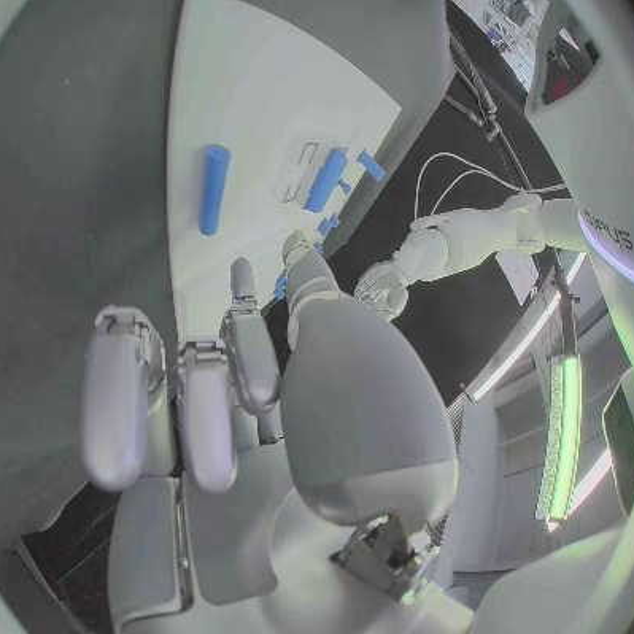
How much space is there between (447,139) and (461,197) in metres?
0.179

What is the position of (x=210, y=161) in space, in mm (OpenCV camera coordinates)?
(-58, -71, 99)

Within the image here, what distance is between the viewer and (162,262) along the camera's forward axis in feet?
0.432

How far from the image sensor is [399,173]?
2.314ft

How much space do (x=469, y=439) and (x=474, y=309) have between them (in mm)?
1593

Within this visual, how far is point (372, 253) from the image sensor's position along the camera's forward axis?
34.96 inches

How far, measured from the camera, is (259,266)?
11.39 inches

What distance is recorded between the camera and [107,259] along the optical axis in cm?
8.4

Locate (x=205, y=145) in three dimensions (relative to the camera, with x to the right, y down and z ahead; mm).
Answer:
(-62, -80, 97)

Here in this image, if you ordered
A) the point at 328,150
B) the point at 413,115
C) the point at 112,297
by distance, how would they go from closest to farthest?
the point at 112,297 → the point at 328,150 → the point at 413,115

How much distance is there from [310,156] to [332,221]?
22.2 centimetres

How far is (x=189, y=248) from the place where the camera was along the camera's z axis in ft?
0.474

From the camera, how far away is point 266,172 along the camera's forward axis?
0.160 meters

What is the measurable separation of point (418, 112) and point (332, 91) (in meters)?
0.427

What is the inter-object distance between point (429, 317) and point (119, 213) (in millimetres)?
1224

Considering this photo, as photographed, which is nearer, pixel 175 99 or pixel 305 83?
pixel 175 99

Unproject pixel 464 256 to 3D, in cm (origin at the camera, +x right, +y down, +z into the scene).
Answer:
(32.1, -10.2, 39.8)

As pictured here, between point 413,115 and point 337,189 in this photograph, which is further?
point 413,115

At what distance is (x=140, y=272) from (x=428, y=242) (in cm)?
45.5

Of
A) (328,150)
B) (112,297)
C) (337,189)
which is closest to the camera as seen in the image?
(112,297)

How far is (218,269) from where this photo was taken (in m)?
0.201

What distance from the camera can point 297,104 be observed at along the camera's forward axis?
0.130 m

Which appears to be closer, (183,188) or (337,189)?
(183,188)
